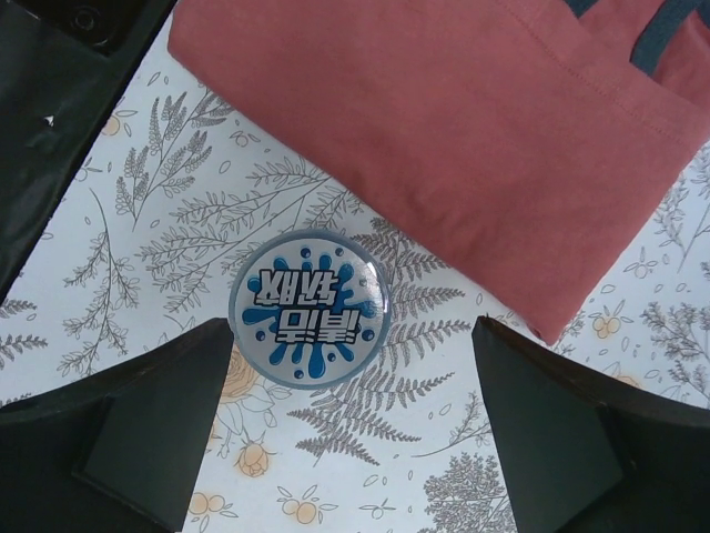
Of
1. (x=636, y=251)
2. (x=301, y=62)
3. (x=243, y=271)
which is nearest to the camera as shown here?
(x=243, y=271)

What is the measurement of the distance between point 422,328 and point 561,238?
89 millimetres

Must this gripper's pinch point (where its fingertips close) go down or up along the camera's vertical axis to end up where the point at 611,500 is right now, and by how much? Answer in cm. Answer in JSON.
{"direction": "down", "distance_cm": 1.8}

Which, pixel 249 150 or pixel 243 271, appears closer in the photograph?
pixel 243 271

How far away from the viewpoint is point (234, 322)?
0.17 m

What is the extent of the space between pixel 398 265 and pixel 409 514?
14.8 cm

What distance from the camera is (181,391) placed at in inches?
4.21

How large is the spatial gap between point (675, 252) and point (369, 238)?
0.19m

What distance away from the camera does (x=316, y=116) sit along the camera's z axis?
0.712 ft

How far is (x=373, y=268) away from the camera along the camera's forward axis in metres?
0.17

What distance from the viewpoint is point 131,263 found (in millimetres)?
228

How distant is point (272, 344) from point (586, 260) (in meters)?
0.17

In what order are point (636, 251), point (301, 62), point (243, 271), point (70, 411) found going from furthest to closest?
point (636, 251) > point (301, 62) > point (243, 271) > point (70, 411)

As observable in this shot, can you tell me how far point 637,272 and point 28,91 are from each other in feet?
1.16

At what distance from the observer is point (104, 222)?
0.738 feet

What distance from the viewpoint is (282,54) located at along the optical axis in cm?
21.2

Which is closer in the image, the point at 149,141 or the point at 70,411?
the point at 70,411

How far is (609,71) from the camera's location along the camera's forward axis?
0.23 m

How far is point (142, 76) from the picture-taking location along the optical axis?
0.728 feet

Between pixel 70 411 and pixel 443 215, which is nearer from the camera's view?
pixel 70 411

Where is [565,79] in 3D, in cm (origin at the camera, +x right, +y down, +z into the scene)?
(11.0, -10.1, 22.7)

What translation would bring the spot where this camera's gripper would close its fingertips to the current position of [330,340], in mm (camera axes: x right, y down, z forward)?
(-9, 8, 24)

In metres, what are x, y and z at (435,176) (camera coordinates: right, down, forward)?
(0.041, -0.049, 0.224)

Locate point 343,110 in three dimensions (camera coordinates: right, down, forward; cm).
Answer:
(-0.6, -8.0, 21.8)

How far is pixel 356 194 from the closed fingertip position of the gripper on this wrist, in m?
0.10

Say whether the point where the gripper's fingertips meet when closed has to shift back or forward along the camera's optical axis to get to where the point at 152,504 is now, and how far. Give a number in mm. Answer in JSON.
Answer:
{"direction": "back", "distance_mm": 56}

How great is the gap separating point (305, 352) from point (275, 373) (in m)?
0.01
